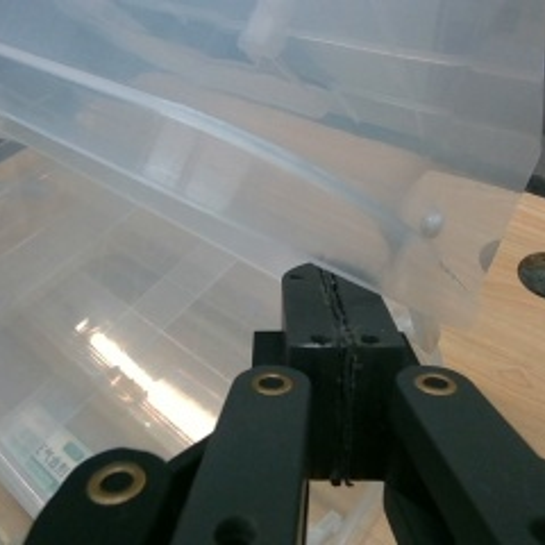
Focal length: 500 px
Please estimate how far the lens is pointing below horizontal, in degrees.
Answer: About 47°
